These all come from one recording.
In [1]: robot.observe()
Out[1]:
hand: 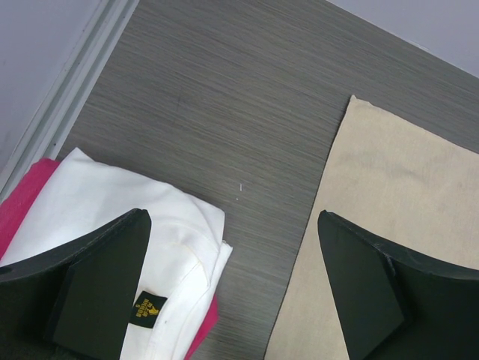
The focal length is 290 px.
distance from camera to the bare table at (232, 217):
416 millimetres
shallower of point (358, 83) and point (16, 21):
point (16, 21)
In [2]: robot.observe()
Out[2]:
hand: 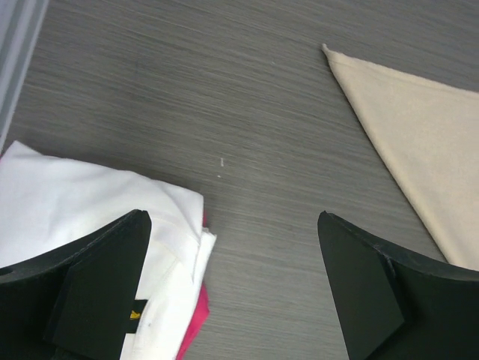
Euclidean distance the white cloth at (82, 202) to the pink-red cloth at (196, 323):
176 millimetres
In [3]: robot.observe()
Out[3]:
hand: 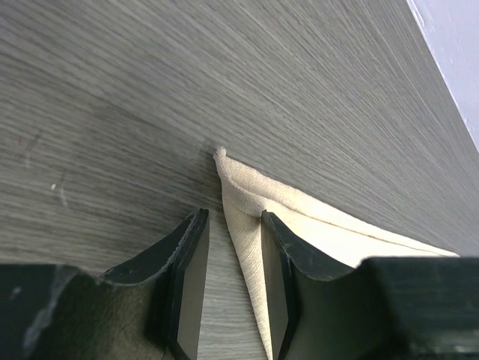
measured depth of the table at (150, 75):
125 millimetres
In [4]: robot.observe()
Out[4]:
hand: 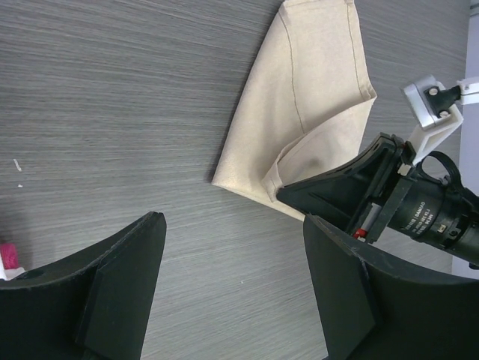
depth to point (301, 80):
406 millimetres
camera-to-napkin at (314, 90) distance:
422 millimetres
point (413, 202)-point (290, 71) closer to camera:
point (413, 202)
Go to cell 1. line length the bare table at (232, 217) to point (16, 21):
346 millimetres
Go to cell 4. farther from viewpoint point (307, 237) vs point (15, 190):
point (15, 190)
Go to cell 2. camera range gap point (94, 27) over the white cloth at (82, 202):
60 millimetres
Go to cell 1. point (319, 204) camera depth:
445 millimetres
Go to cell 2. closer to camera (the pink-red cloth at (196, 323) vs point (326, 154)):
the pink-red cloth at (196, 323)
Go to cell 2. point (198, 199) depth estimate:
321 millimetres
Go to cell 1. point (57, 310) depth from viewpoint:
73 millimetres
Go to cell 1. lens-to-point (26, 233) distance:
314 millimetres
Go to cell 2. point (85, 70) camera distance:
344 millimetres
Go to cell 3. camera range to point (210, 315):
168 millimetres
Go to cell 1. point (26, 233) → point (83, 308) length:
295 millimetres
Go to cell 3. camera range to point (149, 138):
129 millimetres
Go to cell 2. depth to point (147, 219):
149 millimetres
